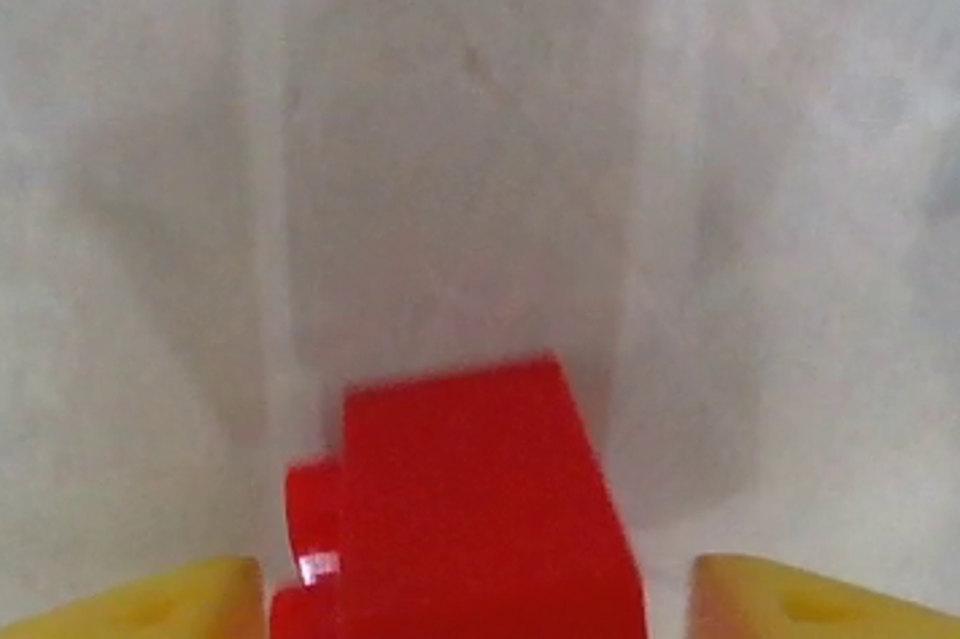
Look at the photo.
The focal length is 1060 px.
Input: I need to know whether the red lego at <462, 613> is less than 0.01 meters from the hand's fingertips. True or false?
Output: False.
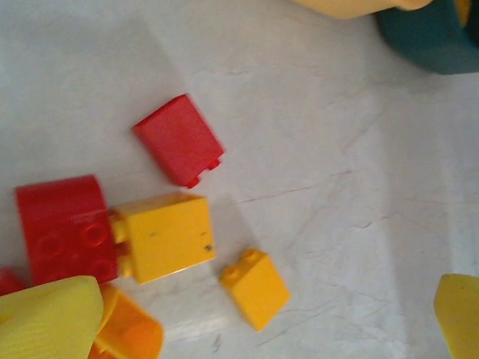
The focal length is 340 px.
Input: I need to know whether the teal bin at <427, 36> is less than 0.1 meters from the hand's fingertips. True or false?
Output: False.
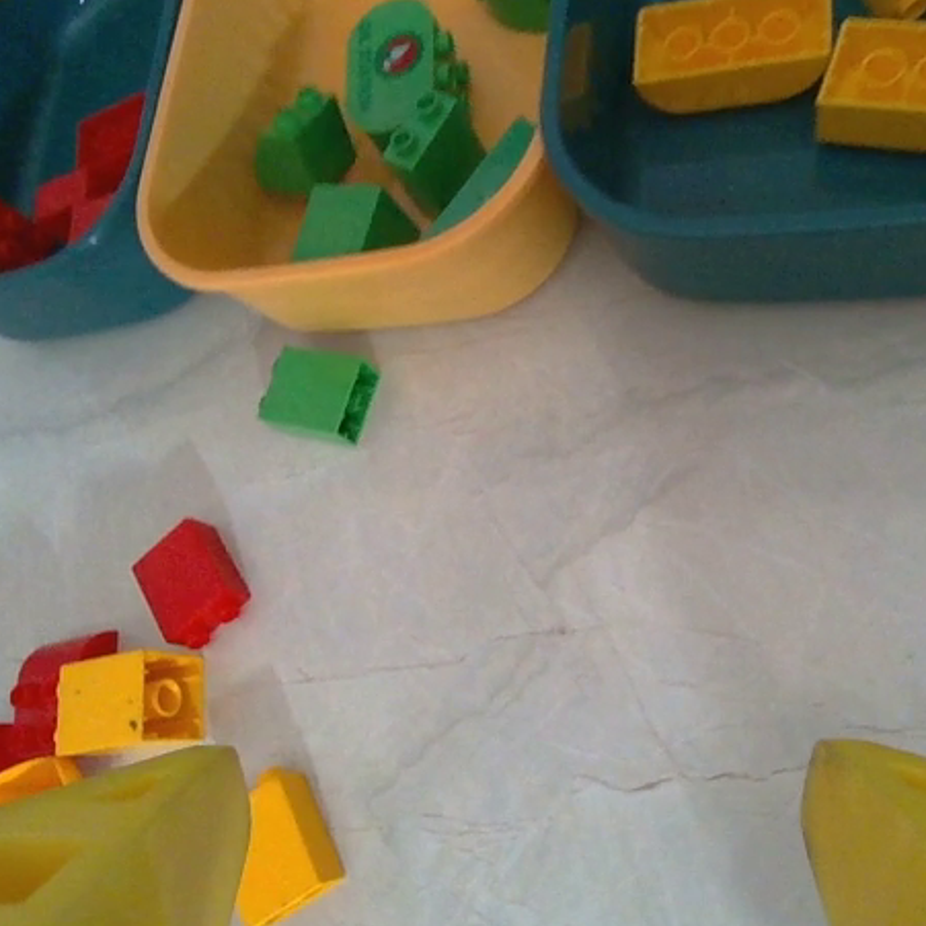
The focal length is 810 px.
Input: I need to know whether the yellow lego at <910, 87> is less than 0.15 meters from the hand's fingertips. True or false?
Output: False.
